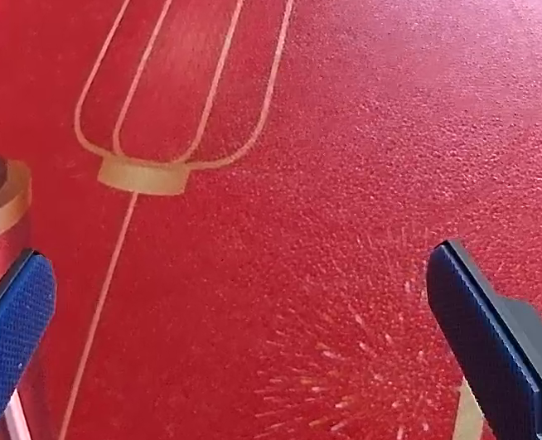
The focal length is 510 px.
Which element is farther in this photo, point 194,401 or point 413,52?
point 413,52

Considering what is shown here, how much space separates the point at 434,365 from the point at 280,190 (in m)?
0.085

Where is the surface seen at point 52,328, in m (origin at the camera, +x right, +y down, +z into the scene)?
(-0.082, 0.045, 0.182)

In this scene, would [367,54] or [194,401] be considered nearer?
[194,401]

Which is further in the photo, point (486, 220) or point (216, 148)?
point (216, 148)

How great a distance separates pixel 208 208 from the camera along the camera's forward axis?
193 millimetres

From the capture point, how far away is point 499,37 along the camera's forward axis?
0.202 meters

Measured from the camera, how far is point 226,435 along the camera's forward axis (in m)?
0.161

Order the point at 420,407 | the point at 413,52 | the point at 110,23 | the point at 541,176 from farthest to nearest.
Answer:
the point at 110,23 > the point at 413,52 > the point at 541,176 > the point at 420,407

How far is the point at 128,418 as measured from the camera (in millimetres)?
167

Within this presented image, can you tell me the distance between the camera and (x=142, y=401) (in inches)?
6.65

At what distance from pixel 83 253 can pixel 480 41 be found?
0.623 feet

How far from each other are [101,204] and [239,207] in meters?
0.057

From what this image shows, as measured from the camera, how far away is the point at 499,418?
0.083 m

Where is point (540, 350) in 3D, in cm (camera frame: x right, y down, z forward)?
(4.8, 2.5, 8.1)

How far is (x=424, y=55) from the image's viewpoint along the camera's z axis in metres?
0.204

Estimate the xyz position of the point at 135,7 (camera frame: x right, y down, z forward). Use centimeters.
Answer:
(-6.9, -10.7, 23.8)

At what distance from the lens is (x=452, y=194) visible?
0.181 m

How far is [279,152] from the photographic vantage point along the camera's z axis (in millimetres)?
197

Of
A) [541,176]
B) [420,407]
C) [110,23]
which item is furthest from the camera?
[110,23]

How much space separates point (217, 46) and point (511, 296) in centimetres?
16.2

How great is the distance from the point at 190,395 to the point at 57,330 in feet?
0.189

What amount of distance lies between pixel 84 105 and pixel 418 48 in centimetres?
15.2
